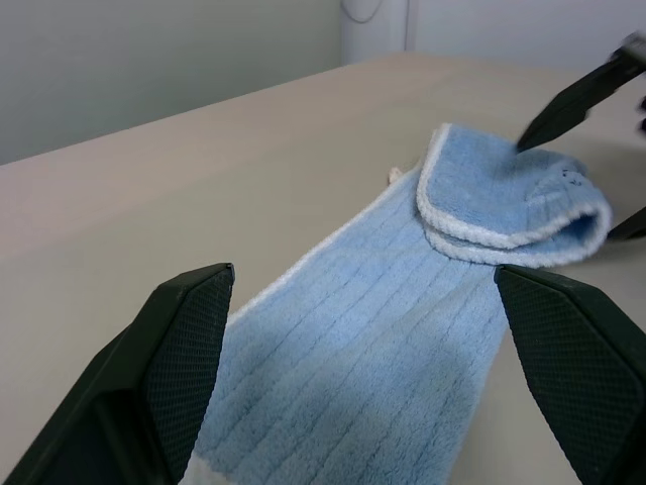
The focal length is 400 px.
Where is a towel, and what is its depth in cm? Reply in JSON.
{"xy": [355, 364], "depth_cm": 16.0}
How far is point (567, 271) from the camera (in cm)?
21.1
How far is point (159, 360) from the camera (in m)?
0.063
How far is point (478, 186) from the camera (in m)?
0.252
